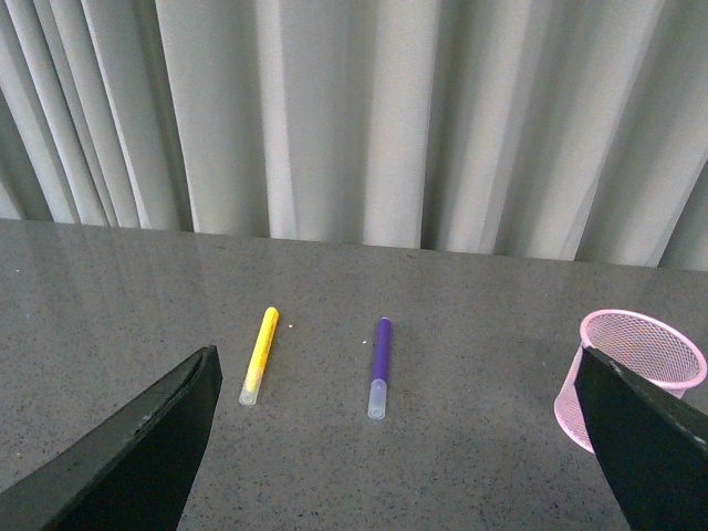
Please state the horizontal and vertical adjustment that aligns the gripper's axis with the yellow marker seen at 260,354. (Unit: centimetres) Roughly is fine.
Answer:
left: 10 cm, down: 23 cm
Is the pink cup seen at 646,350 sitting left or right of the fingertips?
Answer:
right
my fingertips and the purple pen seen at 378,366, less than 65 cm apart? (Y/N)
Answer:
Y
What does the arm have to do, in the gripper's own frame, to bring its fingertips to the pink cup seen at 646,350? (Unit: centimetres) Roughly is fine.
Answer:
right: 25 cm, down: 18 cm, forward: 22 cm
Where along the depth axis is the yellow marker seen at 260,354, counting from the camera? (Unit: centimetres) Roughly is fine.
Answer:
45 cm
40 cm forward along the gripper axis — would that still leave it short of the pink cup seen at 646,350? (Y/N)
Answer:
N
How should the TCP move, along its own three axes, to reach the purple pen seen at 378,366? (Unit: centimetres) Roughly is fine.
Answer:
right: 2 cm, down: 24 cm, forward: 26 cm
